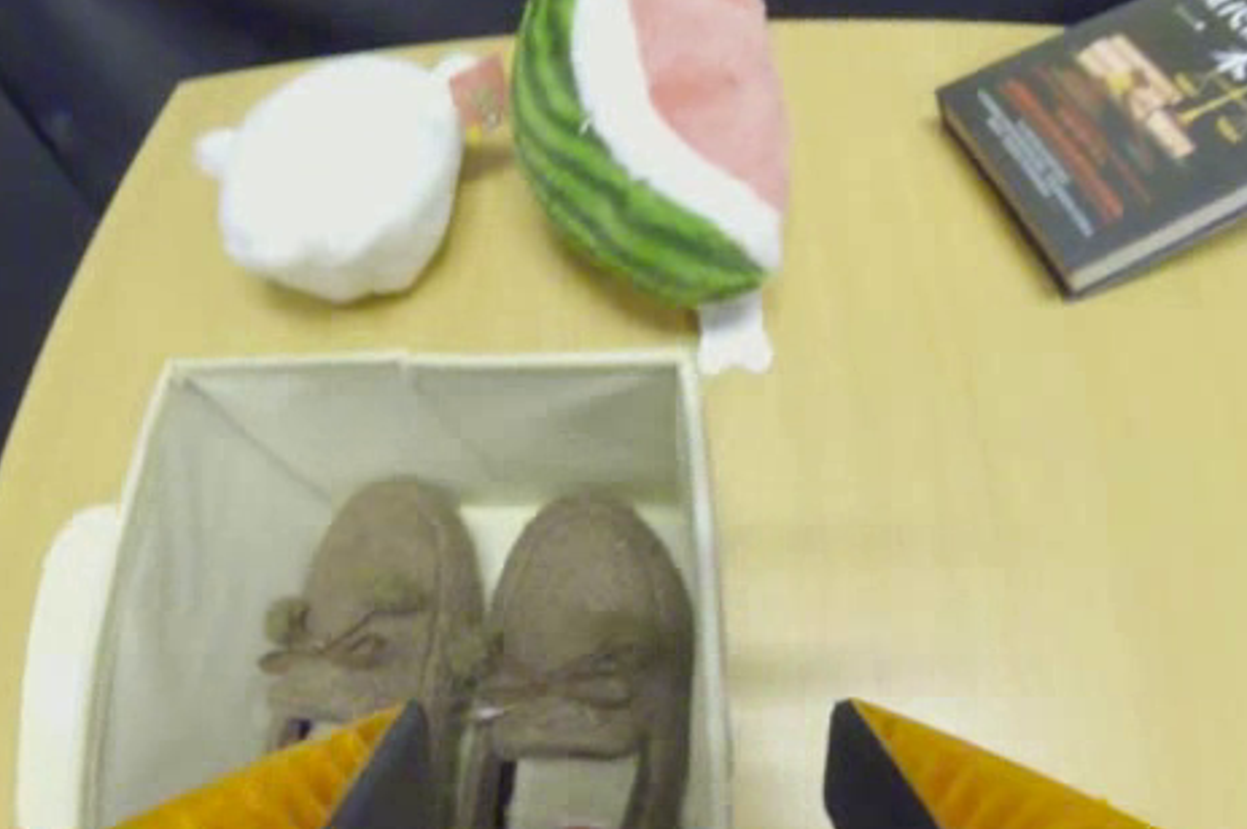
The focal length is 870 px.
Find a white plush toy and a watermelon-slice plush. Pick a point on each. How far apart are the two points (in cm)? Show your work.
White plush toy: at (340, 160), depth ~ 42.5 cm
Watermelon-slice plush: at (650, 111), depth ~ 39.7 cm
Difference across the image ~ 16.3 cm
Depth difference = 42.5 - 39.7 = 2.8 cm
Straight-line distance = sqrt(difference across the image**2 + depth difference**2) = sqrt(16.3**2 + 2.8**2) = 16.5 cm
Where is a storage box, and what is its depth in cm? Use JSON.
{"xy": [278, 434], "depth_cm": 31.2}
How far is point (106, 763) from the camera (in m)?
0.20
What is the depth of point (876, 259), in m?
0.49
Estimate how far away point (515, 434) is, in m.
0.31
